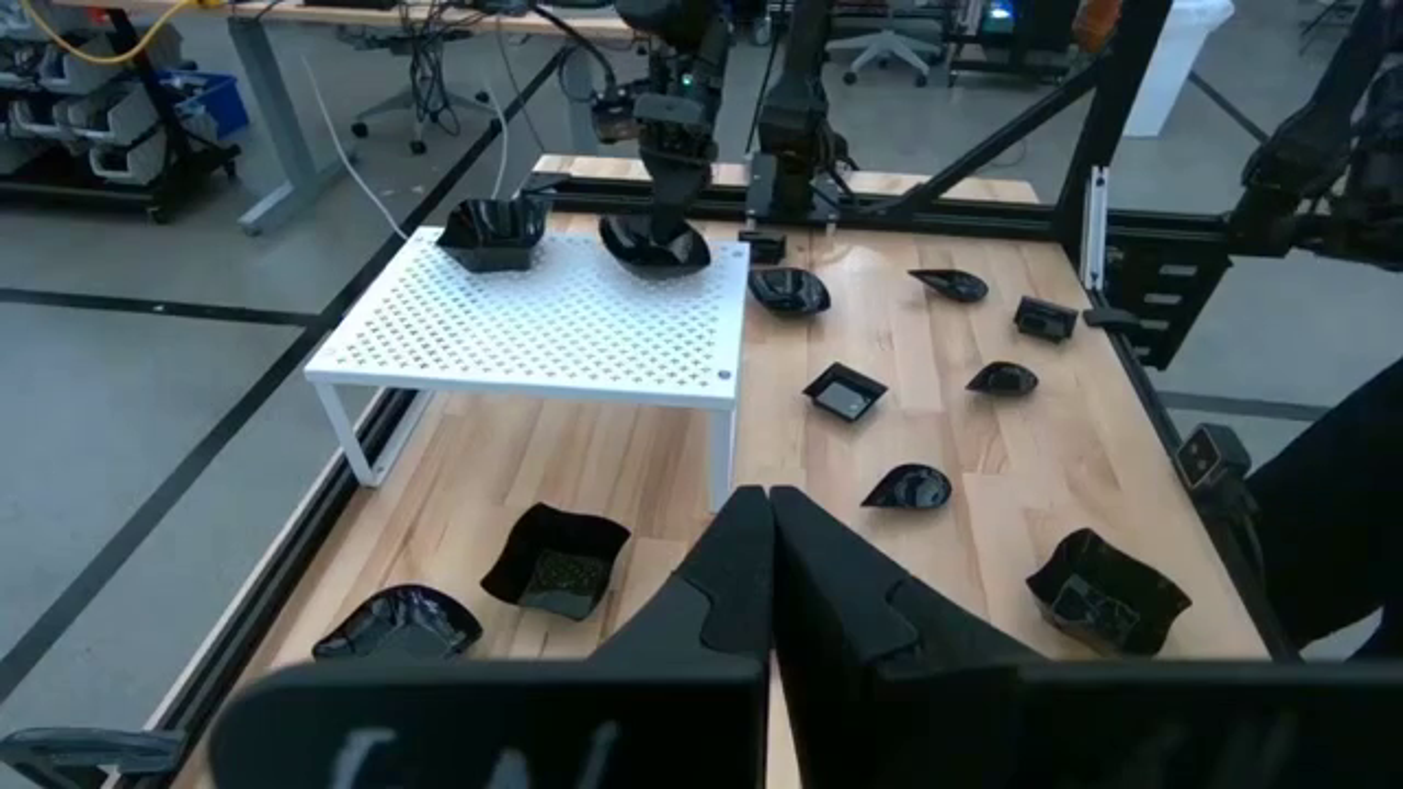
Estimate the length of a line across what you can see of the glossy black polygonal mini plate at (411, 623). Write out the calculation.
Actual size: about 9.2 cm
Edges: (343, 622), (478, 622)
Apparent size = 478 - 343 = 135 px
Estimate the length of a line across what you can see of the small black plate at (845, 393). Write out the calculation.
Actual size: about 5.9 cm
Edges: (817, 379), (870, 405)
Apparent size = sqrt((870 - 817)^2 + (405 - 379)^2) = 59 px
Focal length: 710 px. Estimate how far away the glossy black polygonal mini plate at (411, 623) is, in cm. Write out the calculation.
Distance = focal length * actual size / apparent size = 710 * 9.2 / 135 = 48.4 cm
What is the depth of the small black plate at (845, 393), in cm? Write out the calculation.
Distance = focal length * actual size / apparent size = 710 * 5.9 / 59 = 71.0 cm
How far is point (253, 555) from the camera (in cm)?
154.5
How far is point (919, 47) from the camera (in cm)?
389.1
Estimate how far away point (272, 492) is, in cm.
168.6
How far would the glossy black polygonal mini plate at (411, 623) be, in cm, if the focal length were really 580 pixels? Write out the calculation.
Distance = focal length * actual size / apparent size = 580 * 9.2 / 135 = 39.5 cm
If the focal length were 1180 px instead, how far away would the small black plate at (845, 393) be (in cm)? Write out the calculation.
Distance = focal length * actual size / apparent size = 1180 * 5.9 / 59 = 118.0 cm
